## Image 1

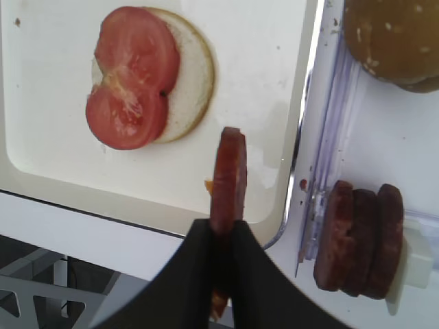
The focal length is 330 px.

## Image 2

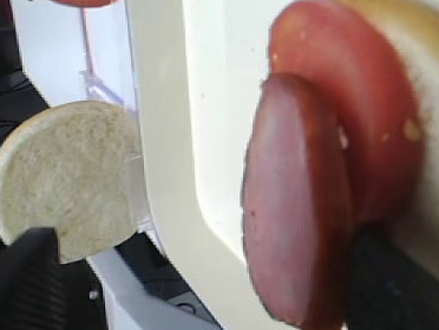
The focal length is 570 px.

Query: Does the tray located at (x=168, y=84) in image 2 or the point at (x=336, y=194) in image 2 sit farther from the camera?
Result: the tray located at (x=168, y=84) in image 2
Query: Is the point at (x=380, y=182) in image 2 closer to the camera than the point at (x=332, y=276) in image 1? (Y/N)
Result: Y
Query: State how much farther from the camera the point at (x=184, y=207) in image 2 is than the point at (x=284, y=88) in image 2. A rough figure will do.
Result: 7 inches
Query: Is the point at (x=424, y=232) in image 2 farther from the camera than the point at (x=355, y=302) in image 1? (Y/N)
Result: N
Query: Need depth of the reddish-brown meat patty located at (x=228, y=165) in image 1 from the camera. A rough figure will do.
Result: 4 inches
